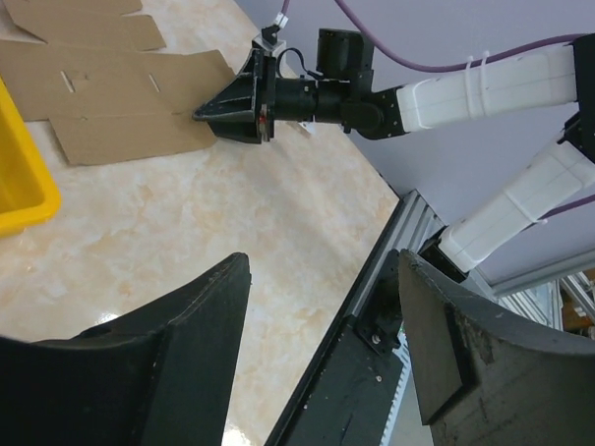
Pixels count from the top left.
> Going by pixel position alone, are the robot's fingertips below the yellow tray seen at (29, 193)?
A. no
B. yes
B
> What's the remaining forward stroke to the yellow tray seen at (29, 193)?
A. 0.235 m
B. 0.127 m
B
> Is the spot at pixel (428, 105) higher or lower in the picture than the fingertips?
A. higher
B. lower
A
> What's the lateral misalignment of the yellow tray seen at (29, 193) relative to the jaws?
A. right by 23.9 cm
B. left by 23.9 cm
B
